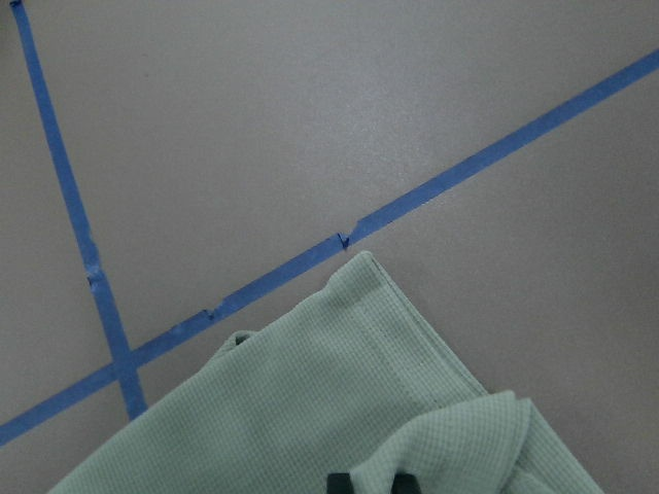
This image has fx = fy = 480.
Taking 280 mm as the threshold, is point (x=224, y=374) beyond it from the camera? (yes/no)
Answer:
No
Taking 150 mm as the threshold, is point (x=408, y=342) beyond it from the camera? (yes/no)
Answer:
Yes
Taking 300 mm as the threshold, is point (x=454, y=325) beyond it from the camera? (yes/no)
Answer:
No
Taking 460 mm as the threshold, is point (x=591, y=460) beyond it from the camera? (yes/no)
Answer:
No
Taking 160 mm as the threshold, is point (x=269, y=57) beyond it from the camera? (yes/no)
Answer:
Yes
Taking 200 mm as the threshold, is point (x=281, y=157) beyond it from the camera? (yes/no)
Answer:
Yes
